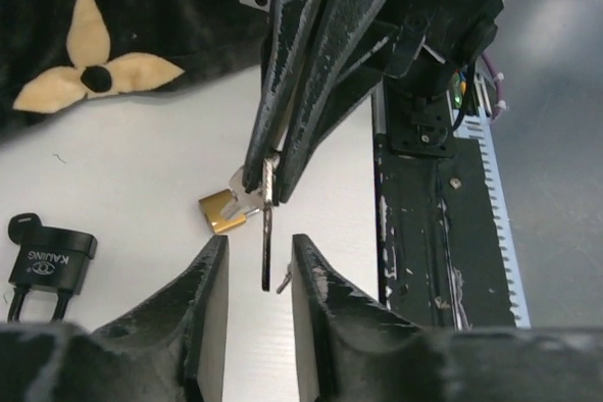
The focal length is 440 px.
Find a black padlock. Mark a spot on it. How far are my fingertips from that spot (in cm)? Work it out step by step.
Where the fingertips would meet: pixel (261, 243), depth ≈ 14.9 cm
Black padlock: pixel (57, 250), depth ≈ 35.0 cm
Ahead = object depth - fingertip depth = 35.0 - 14.9 = 20.1 cm
Right of the fingertips ≈ -16.5 cm
Down from the fingertips ≈ 3.1 cm
Total distance = √(ahead² + right² + down²) = √(20.1² + (-16.5)² + 3.1²) = 26.2 cm
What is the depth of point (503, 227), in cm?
42.7
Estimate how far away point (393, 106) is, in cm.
48.1
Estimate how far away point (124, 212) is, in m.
0.40
